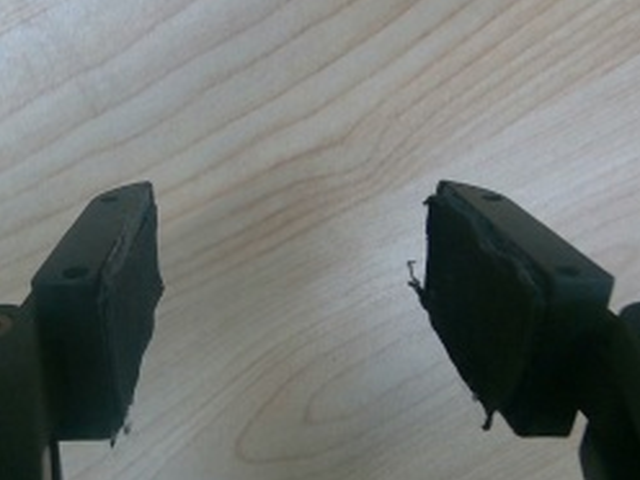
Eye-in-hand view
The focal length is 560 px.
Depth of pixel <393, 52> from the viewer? 0.156 m
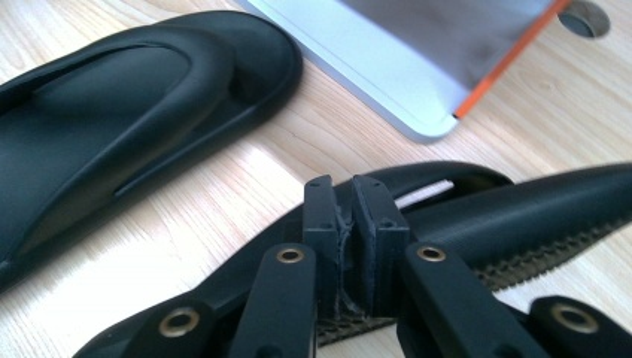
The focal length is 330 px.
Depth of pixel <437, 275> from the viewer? 0.063 m
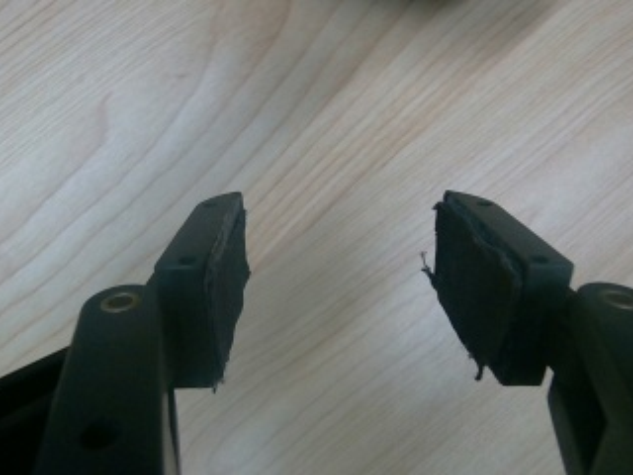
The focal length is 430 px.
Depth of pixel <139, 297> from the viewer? 0.076 m
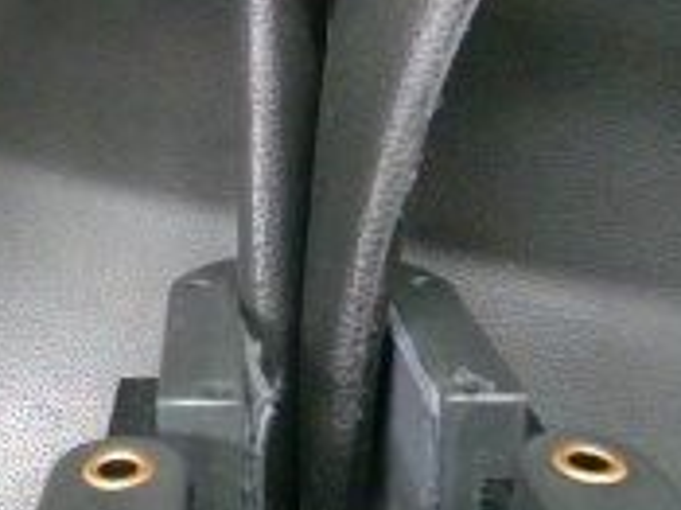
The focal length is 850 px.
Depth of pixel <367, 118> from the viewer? 0.082 m
